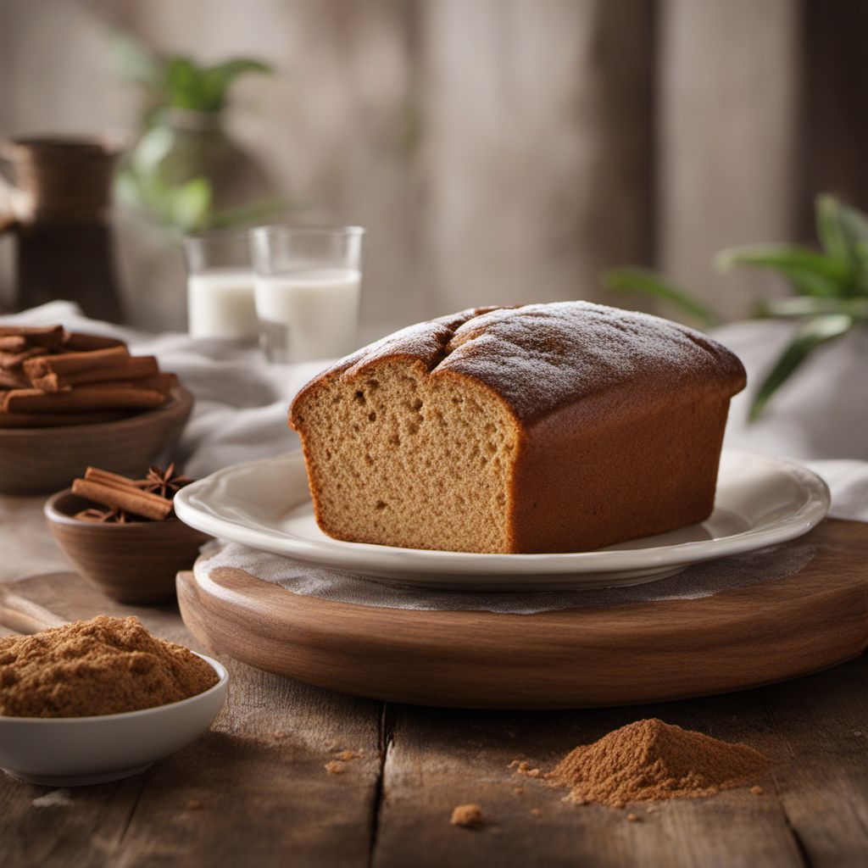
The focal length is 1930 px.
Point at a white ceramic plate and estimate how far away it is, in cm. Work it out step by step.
Position in the image: (294, 530)
Endpoints: (180, 514), (820, 519)
Apparent size = sqrt((820 - 180)^2 + (519 - 514)^2) = 640 px
Actual size: about 27.4 cm
Depth = focal length * actual size / apparent size = 1930 * 27.4 / 640 = 82.6 cm
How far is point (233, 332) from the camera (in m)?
1.285
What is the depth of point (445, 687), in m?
0.750
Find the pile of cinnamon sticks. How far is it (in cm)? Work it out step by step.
Position in the image: (129, 495)
Endpoints: (73, 493), (191, 481)
Apparent size = sqrt((191 - 73)^2 + (493 - 481)^2) = 119 px
Actual size: about 5.6 cm
Depth = focal length * actual size / apparent size = 1930 * 5.6 / 119 = 90.8 cm
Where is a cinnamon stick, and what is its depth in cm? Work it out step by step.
Position in the image: (100, 374)
Endpoints: (33, 385), (158, 364)
Apparent size = sqrt((158 - 33)^2 + (385 - 364)^2) = 127 px
Actual size: about 6.7 cm
Depth = focal length * actual size / apparent size = 1930 * 6.7 / 127 = 101.8 cm
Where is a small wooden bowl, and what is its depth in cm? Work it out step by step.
Position in the image: (123, 551)
Endpoints: (48, 525), (189, 569)
Apparent size = sqrt((189 - 48)^2 + (569 - 525)^2) = 148 px
Actual size: about 6.8 cm
Depth = focal length * actual size / apparent size = 1930 * 6.8 / 148 = 88.7 cm
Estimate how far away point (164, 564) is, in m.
0.889
